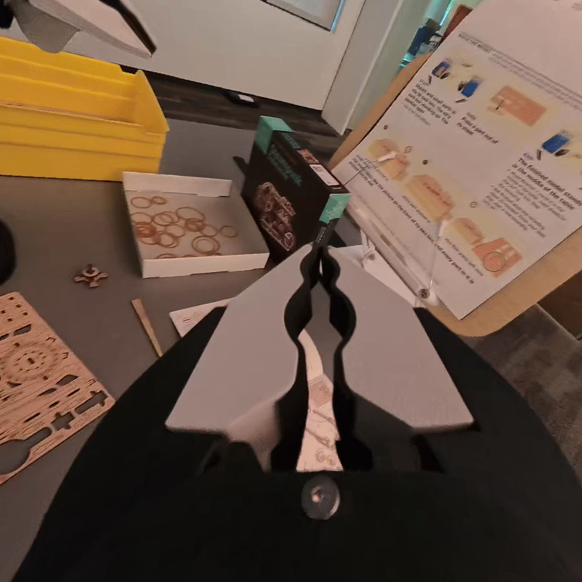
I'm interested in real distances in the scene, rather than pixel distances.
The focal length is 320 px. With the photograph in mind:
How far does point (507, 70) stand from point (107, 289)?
0.53 metres

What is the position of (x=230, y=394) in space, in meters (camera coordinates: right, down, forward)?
(-0.012, 0.022, 0.074)

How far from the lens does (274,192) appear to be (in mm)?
479

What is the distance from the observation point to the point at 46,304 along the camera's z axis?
1.218 feet

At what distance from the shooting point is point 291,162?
1.408 feet

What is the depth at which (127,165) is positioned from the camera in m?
0.51

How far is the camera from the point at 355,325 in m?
0.09

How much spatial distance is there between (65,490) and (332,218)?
390mm

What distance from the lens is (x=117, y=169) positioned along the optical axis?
0.51 m

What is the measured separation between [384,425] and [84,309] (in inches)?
15.51

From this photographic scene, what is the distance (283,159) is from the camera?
443 millimetres

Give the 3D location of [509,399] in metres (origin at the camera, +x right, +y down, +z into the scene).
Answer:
(0.047, 0.023, 0.066)

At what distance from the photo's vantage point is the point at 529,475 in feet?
0.18

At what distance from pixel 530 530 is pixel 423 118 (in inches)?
17.99

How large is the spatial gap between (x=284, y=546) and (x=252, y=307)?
60mm

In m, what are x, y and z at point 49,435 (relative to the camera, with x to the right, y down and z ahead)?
(-0.196, 0.117, 0.300)

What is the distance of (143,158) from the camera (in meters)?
0.51
